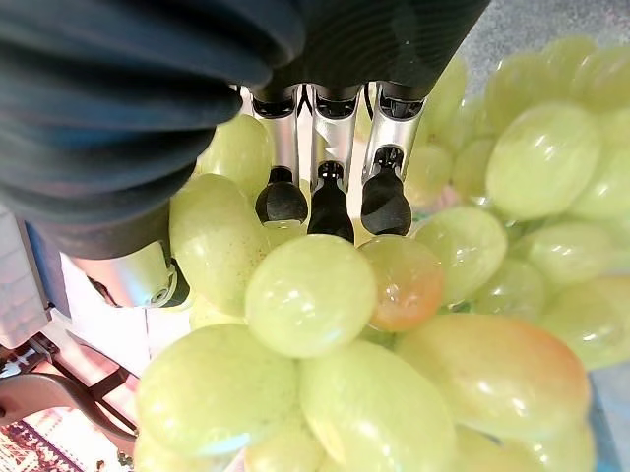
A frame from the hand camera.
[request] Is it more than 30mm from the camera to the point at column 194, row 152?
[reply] yes
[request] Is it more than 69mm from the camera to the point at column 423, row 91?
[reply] yes
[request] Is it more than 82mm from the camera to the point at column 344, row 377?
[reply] no
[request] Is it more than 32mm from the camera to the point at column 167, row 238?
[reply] yes
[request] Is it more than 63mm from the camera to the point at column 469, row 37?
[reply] yes
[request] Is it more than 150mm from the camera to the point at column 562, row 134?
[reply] no
